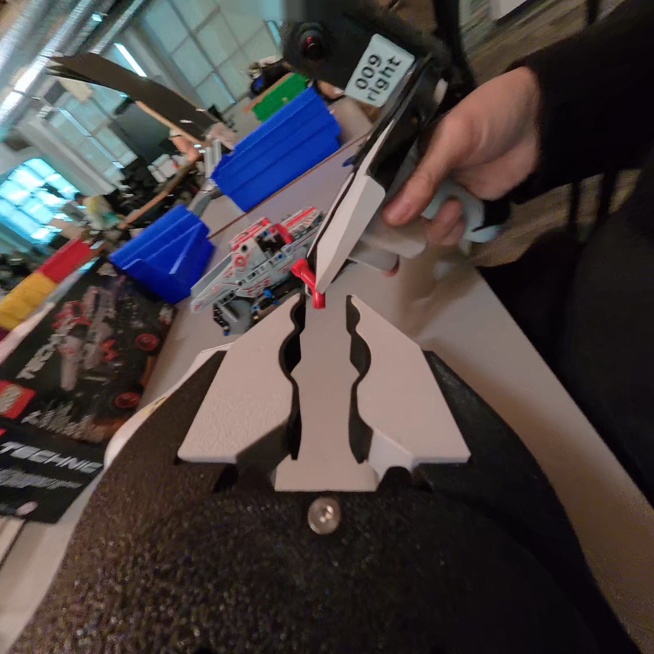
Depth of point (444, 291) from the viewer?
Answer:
Point (444, 291) appears at a camera distance of 22.7 cm.
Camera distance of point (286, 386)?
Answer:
The camera is separated from point (286, 386) by 8.2 cm.
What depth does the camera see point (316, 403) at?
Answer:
In camera coordinates, point (316, 403) has a depth of 22.6 cm.
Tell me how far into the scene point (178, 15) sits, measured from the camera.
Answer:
Looking through the camera, point (178, 15) is about 495.9 cm away.
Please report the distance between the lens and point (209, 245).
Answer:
The distance from the camera to point (209, 245) is 62.5 cm.
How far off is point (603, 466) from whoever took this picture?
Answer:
In this image, the depth of point (603, 466) is roughly 12.4 cm.
